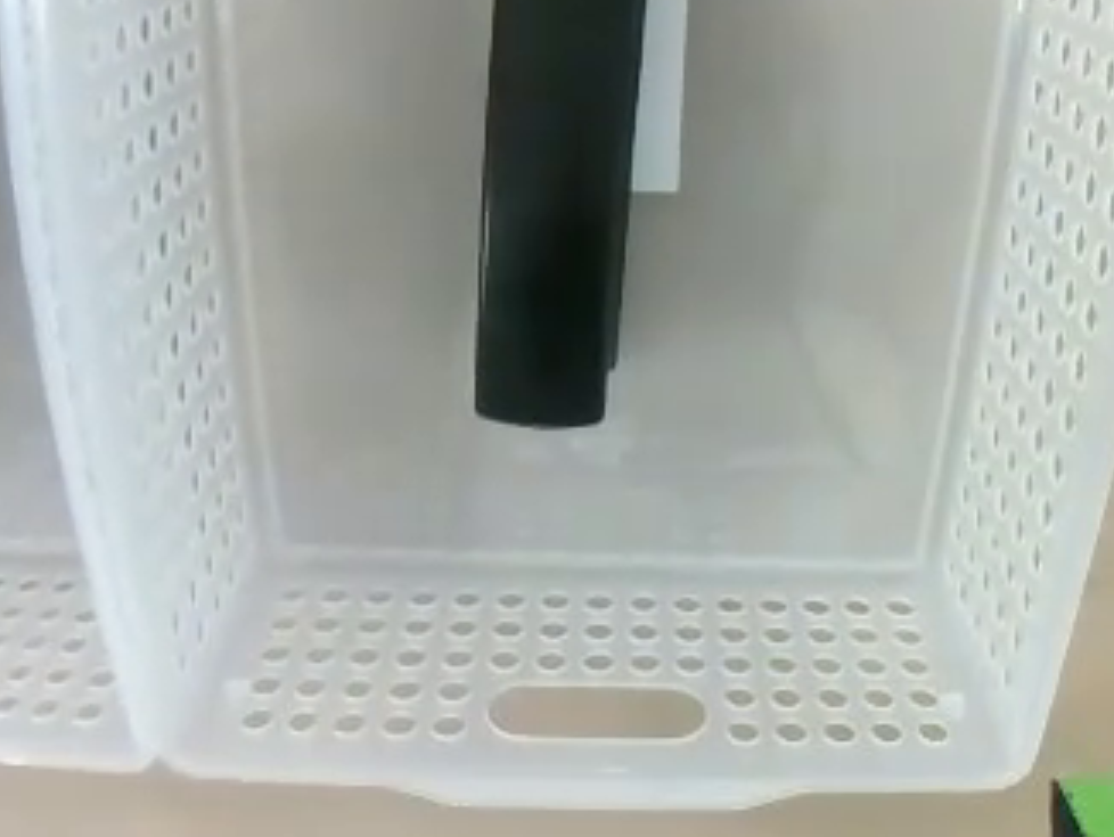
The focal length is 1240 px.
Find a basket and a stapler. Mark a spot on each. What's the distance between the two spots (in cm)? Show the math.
Basket: pixel (1105, 210), depth ≈ 23.7 cm
Stapler: pixel (565, 141), depth ≈ 23.5 cm
Offset across the image ≈ 10.9 cm
Depth offset = 23.7 − 23.5 = 0.2 cm
Distance = √(offset across the image² + depth offset²) = √(10.9² + 0.2²) = 10.9 cm
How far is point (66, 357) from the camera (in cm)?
22.1
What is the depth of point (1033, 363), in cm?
27.5
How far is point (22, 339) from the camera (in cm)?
29.6
